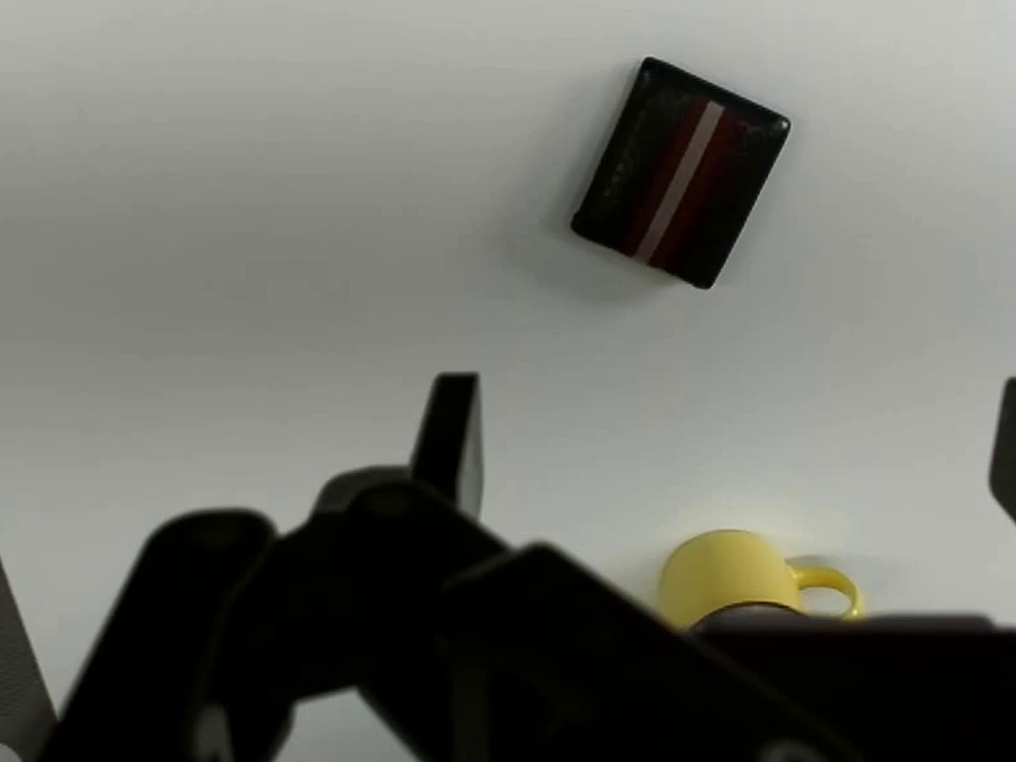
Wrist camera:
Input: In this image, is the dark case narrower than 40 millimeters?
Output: Nope
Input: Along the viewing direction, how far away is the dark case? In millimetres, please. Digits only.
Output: 520
